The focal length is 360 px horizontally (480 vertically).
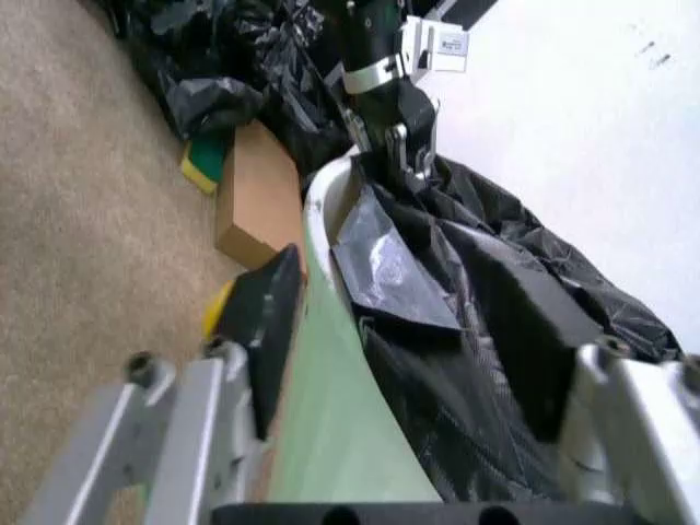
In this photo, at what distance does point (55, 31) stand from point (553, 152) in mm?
775

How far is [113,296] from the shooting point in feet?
1.50

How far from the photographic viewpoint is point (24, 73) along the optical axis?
46.9 centimetres

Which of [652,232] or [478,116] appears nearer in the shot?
[652,232]

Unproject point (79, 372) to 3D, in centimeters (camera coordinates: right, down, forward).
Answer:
(-29.7, 9.0, 39.2)

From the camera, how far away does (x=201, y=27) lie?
2.105ft

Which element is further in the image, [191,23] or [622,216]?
[191,23]

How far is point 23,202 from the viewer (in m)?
0.41

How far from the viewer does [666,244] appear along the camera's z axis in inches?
16.50

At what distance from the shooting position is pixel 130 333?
18.00 inches

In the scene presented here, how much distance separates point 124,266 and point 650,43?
0.79 m

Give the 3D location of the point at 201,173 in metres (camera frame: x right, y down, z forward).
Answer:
(-0.261, -0.126, 0.643)

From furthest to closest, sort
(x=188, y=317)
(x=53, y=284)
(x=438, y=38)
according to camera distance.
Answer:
(x=188, y=317)
(x=53, y=284)
(x=438, y=38)

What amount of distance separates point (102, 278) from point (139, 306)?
0.170 ft

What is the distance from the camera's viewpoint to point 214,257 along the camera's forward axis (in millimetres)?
629

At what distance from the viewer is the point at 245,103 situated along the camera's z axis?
67.3 cm

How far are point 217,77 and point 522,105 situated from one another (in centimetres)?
54.0

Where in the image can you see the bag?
(459,275)
